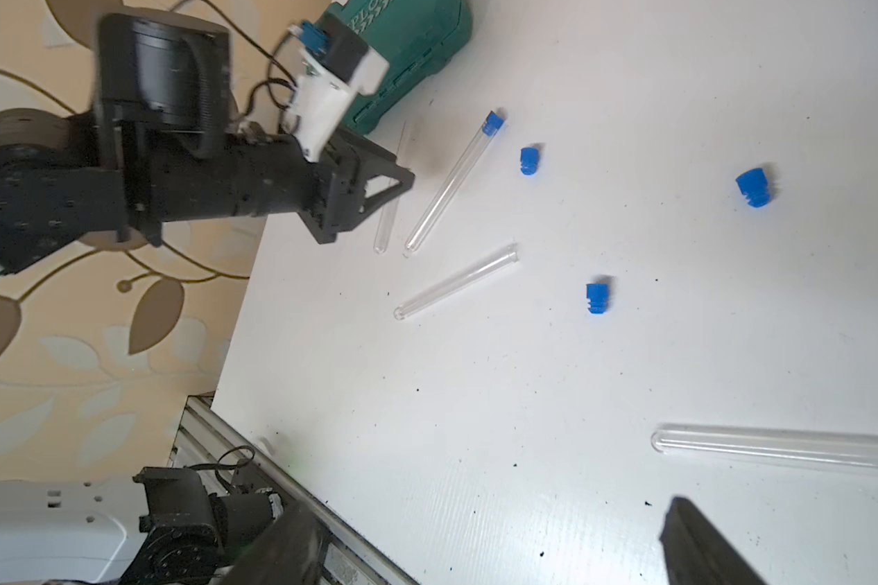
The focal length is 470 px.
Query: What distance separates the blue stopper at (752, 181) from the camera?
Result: 0.300 m.
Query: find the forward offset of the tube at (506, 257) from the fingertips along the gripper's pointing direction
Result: 0.313 m.
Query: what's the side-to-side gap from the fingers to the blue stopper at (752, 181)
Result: Right: 0.173 m.
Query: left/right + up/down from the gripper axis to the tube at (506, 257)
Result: Right: 0.023 m / down: 0.093 m.
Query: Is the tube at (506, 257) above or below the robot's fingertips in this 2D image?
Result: Above.
